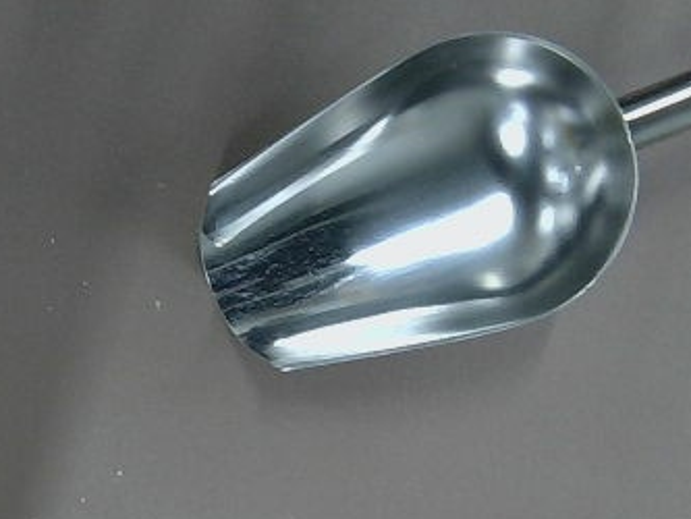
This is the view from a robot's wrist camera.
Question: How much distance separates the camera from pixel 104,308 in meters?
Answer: about 0.339 meters

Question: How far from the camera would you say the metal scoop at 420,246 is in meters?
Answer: about 0.338 meters

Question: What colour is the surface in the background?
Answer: Greyish brown

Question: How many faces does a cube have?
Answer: Six

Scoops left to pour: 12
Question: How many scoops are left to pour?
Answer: 12 scoops

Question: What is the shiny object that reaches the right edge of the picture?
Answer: A metal scoop

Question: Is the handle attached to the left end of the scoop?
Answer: No, the handle is attached at the right end of the scoop.

